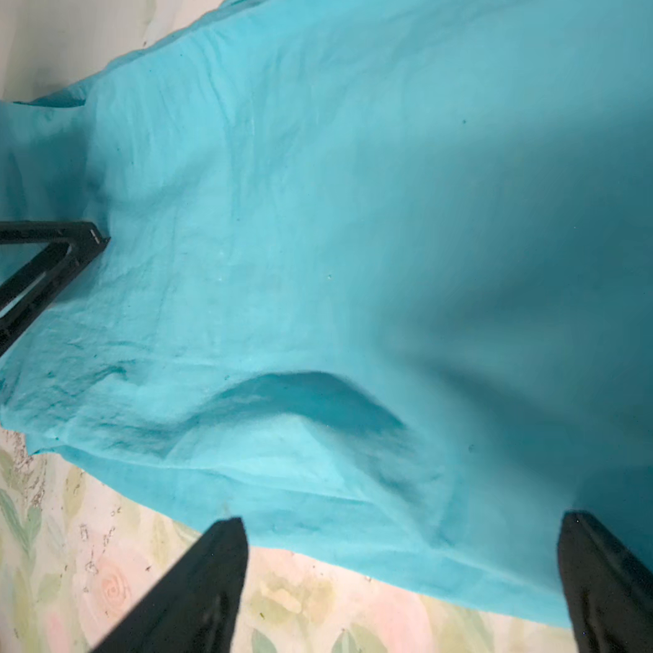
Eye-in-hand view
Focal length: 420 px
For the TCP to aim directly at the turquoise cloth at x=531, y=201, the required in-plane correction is 1.7 inches right and 2.1 inches up.
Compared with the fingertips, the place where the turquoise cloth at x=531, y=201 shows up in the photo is higher.
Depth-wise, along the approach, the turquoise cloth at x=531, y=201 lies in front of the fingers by 2.7 inches.
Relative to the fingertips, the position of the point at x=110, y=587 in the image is lower.
